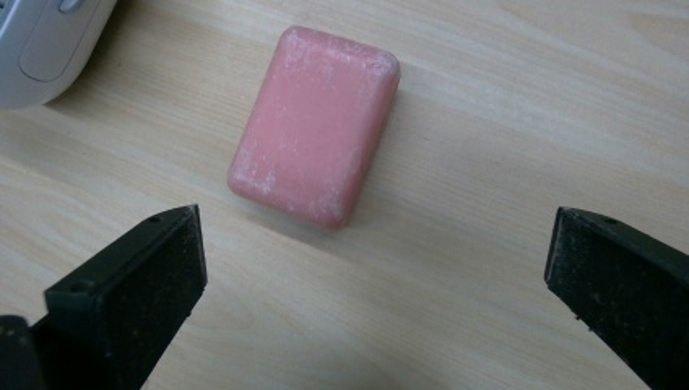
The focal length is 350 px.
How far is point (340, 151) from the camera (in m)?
0.139
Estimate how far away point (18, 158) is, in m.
0.191
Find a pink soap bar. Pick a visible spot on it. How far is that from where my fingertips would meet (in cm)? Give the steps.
Where the fingertips would meet: at (371, 215), depth ≈ 11.2 cm
Pink soap bar: at (314, 125), depth ≈ 14.1 cm
Ahead = object depth - fingertip depth = 14.1 - 11.2 = 2.9 cm
Right of the fingertips ≈ -2.1 cm
Down from the fingertips ≈ -3.4 cm
Total distance = sqrt(ahead^2 + right^2 + down^2) = sqrt(2.9^2 + (-2.1)^2 + (-3.4)^2) = 4.9 cm
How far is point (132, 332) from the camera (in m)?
0.063
